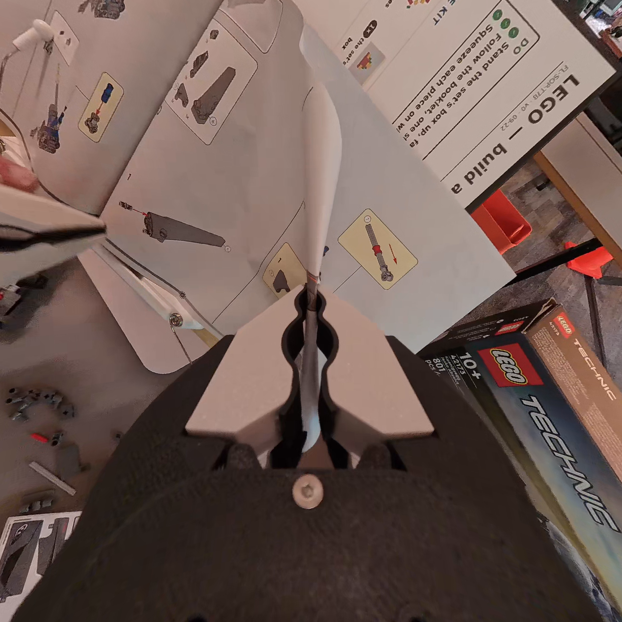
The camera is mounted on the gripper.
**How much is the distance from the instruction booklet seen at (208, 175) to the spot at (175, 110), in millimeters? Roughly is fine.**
41

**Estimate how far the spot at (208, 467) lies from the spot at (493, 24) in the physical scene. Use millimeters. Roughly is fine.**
241

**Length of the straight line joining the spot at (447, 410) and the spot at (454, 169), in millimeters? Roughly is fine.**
155

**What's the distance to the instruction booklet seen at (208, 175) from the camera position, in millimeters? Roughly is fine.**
169

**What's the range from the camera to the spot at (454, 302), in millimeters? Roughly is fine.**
182

